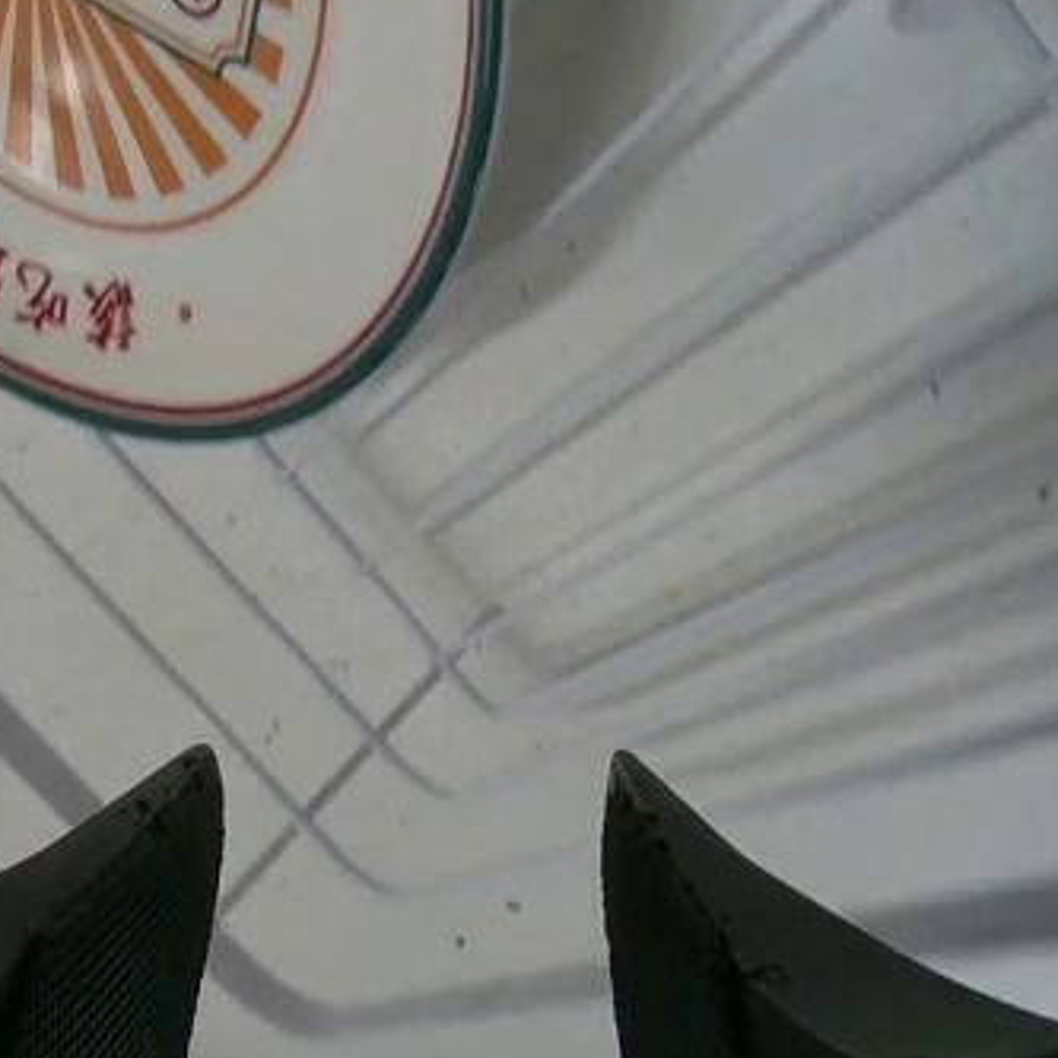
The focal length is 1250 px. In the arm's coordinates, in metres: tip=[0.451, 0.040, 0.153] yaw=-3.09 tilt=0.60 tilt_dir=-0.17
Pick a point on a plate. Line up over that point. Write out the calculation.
Plate: at (147, 147)
Where the gripper would land: (833, 314)
Error right in the picture: about -0.131 m
Error up in the picture: about 0.015 m
Picture right, in the arm's axes = (cos(yaw), sin(yaw)) = (cos(-3.09), sin(-3.09)) = (-0.999, -0.052)
Picture up, in the arm's axes = (-sin(yaw), cos(yaw)) = (0.052, -0.999)
Move = error right * picture right + error up * picture up = -0.131 * (-0.999, -0.052) + 0.015 * (0.052, -0.999) = (0.132, -0.008) m
Goal = tip + move = (0.451, 0.040) + (0.132, -0.008) = (0.583, 0.032) m
Length of the move = sqrt(0.132^2 + (-0.008)^2) = 0.132 m
Lined up before moving (within 0.02 m)? 0.132 >= 0.02, so no
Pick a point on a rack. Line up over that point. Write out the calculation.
Rack: at (1050, 424)
Where the gripper would land: (833, 314)
Error right in the picture: about 0.043 m
Error up in the picture: about -0.009 m
Picture right, in the arm's axes = (cos(yaw), sin(yaw)) = (cos(-3.09), sin(-3.09)) = (-0.999, -0.052)
Picture up, in the arm's axes = (-sin(yaw), cos(yaw)) = (0.052, -0.999)
Move = error right * picture right + error up * picture up = 0.043 * (-0.999, -0.052) + (-0.009) * (0.052, -0.999) = (-0.043, 0.007) m
Goal = tip + move = (0.451, 0.040) + (-0.043, 0.007) = (0.408, 0.047) m
Length of the move = sqrt((-0.043)^2 + 0.007^2) = 0.044 m
Lined up before moving (within 0.02 m)? 0.044 >= 0.02, so no
